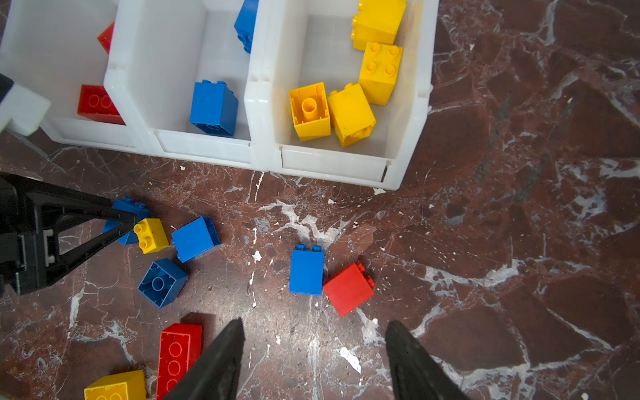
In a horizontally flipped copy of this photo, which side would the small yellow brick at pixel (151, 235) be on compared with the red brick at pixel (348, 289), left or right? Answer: Right
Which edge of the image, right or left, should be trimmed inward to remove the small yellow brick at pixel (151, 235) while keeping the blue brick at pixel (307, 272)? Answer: Left
